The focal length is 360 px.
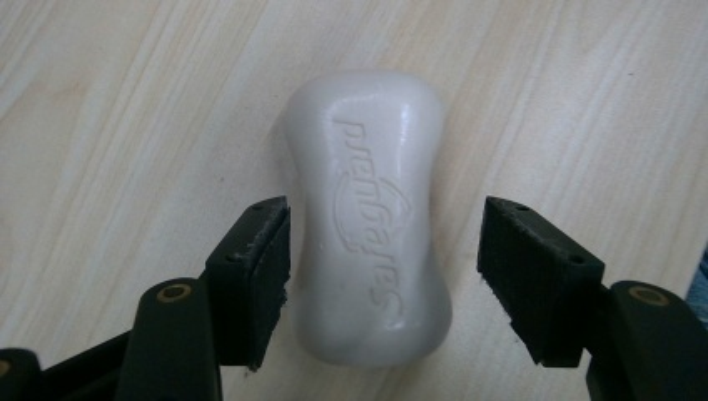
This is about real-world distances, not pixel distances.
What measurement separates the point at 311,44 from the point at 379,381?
0.129 m

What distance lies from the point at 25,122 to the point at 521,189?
0.191 metres

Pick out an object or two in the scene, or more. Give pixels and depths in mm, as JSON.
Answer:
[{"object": "white soap bar", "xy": [373, 218], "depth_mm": 107}]

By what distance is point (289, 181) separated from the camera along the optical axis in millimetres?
136

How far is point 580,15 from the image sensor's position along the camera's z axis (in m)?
0.140

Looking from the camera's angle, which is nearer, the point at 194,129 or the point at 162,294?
the point at 162,294

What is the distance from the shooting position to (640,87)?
0.452ft

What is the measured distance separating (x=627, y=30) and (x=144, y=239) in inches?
7.93

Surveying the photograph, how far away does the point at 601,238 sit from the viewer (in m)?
0.134

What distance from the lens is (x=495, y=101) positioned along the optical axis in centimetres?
13.8

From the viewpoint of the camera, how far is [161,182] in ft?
0.449

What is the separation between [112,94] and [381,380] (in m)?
0.149

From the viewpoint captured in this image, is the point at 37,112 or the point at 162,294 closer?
the point at 162,294

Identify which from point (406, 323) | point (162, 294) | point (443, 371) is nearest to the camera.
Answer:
point (162, 294)

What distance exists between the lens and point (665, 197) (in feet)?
0.442

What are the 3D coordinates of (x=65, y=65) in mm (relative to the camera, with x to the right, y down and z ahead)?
(-112, -53, 140)

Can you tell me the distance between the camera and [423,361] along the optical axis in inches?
5.19

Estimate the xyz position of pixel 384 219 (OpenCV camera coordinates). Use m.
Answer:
(0.009, 0.006, 0.107)
